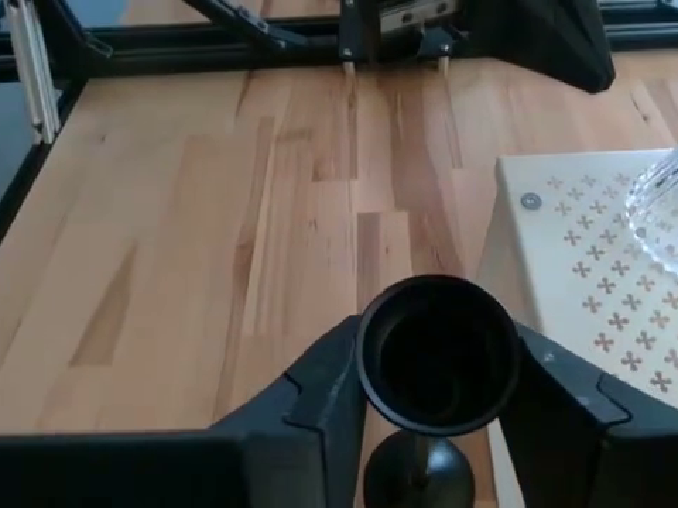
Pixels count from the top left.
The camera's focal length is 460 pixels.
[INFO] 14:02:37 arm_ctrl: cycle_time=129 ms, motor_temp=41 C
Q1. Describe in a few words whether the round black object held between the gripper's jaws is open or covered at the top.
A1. Open at the top

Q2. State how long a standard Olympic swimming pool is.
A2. A standard Olympic swimming pool is 50 metres long.

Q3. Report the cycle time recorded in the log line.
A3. The recorded cycle time is 129 ms.

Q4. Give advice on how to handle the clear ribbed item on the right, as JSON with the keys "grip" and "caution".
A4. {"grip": "Hold it gently by its sides with light, even pressure", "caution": "It may be breakable, so avoid squeezing hard or knocking it off the white surface"}

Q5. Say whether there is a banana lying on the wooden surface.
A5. No, there is no banana on the wooden surface.

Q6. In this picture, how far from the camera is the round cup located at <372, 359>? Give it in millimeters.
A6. 91 millimeters.

